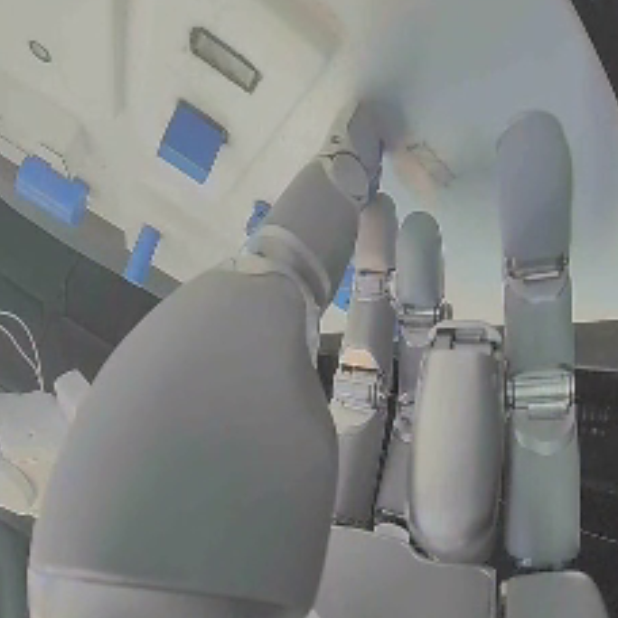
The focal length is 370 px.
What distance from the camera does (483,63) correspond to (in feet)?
0.29

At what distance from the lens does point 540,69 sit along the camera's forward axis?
81 mm

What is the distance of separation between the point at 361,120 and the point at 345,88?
0.01 meters

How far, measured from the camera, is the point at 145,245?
0.848ft

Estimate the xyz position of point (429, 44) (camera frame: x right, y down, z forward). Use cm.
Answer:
(3.4, -5.9, 8.9)

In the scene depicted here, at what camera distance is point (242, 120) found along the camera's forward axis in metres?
0.13

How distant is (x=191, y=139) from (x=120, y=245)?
37.1 cm

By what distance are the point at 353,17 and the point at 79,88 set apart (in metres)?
0.13

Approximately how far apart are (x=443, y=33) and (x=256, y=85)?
0.198ft

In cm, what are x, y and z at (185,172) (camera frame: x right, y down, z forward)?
(-4.9, -4.4, 13.8)

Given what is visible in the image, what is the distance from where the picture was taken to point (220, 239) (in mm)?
254

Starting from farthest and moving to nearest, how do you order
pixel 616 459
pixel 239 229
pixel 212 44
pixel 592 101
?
pixel 616 459, pixel 239 229, pixel 212 44, pixel 592 101

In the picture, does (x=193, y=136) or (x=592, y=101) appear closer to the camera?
(x=592, y=101)

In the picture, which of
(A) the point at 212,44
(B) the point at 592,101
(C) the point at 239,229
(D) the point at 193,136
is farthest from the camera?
(C) the point at 239,229

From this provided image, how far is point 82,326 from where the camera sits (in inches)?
42.90

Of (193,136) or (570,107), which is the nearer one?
(570,107)

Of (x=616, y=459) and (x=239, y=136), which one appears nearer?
(x=239, y=136)

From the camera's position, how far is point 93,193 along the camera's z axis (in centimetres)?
29.3

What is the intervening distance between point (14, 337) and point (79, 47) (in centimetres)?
123.8

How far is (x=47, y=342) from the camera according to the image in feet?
3.38

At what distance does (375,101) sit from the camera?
0.370 feet

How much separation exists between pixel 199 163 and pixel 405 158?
0.08 m

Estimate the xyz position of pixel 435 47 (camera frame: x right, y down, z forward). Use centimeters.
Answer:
(3.5, -5.8, 8.9)
